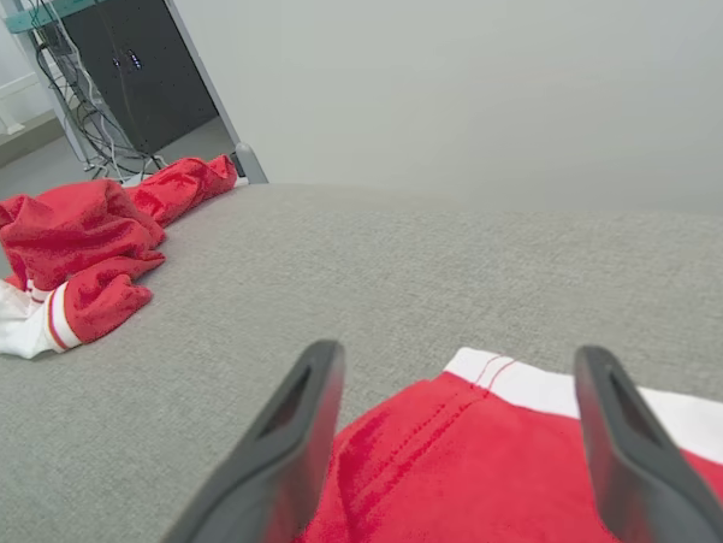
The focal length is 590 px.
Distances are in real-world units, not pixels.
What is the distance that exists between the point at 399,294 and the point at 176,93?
2015 mm

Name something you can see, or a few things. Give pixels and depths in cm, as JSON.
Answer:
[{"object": "dark cabinet", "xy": [149, 71], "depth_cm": 206.1}]

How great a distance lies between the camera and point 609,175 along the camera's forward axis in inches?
24.80

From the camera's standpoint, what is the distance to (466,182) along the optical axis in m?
0.79

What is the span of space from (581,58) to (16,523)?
0.58 meters

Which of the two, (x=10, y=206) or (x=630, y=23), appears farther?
(x=630, y=23)

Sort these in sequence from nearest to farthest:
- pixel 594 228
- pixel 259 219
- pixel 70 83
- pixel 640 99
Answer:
pixel 594 228
pixel 259 219
pixel 640 99
pixel 70 83

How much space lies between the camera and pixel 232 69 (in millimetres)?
1004

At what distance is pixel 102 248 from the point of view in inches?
17.19

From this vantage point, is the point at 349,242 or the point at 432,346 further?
the point at 349,242

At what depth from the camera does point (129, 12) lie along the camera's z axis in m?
1.99

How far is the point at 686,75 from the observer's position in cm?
51.6

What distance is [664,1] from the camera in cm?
49.9

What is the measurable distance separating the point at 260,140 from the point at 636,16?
2.272 ft

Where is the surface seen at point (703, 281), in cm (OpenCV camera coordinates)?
(15.9, 0.3, 25.3)

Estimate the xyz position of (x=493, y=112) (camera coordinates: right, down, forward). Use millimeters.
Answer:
(157, -188, 697)

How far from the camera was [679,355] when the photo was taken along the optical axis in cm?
21.5

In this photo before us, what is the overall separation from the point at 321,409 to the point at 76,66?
7.101ft
